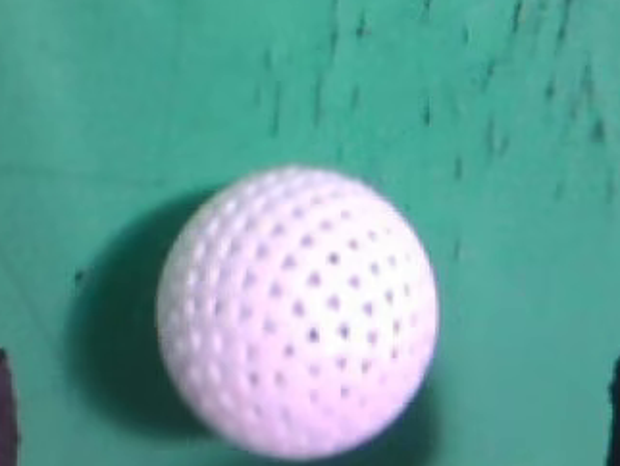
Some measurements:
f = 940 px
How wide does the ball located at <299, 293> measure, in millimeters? 41 mm.
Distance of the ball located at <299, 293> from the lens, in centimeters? 12.6 cm.
